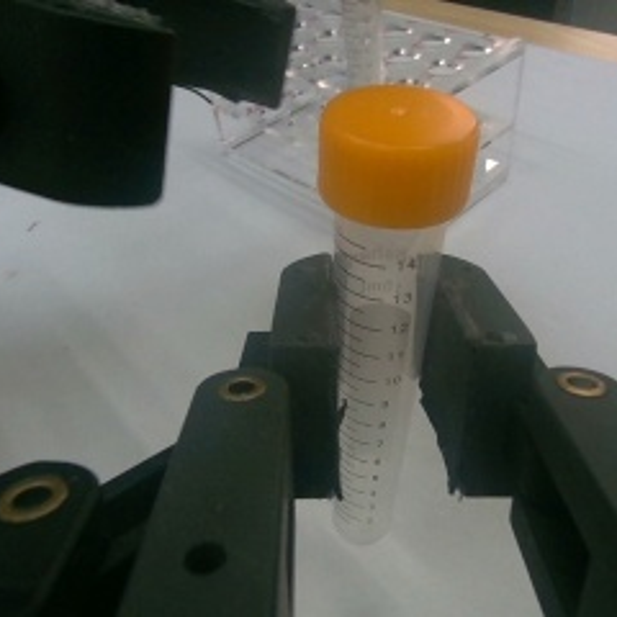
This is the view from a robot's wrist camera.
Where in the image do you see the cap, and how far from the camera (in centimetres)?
(x=394, y=137), 6 centimetres
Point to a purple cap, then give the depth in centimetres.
No purple cap in view
